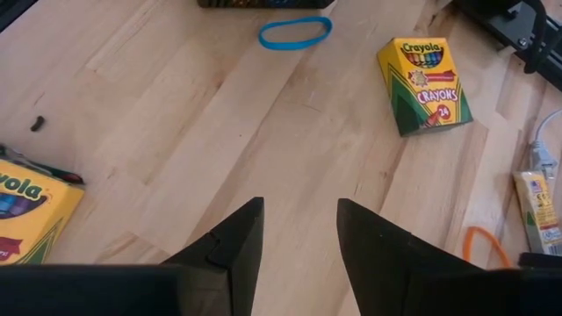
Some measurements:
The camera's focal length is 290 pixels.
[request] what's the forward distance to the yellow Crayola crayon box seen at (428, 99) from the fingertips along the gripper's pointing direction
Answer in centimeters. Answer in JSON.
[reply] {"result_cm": 18.6}
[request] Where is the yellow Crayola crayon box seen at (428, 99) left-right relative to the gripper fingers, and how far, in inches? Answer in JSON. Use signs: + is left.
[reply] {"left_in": -5.3}
